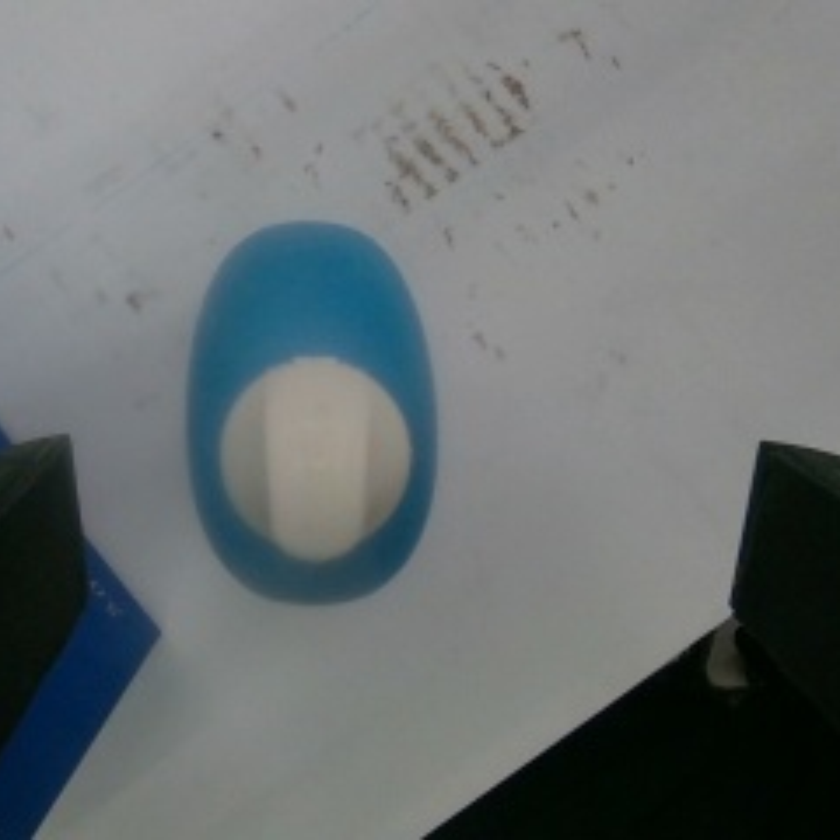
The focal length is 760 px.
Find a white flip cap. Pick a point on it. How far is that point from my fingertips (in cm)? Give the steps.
Where the fingertips would meet: pixel (398, 471), depth: about 11.4 cm
White flip cap: pixel (313, 446), depth: about 12.1 cm
Forward = object depth - fingertip depth = 12.1 - 11.4 = 0.7 cm
Right of the fingertips: about -1.3 cm
Down from the fingertips: about -0.3 cm
Straight-line distance = sqrt(forward^2 + right^2 + down^2) = sqrt(0.7^2 + (-1.3)^2 + (-0.3)^2) = 1.5 cm
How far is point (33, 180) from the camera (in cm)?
30.9
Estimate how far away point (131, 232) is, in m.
0.312
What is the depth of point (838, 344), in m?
0.327
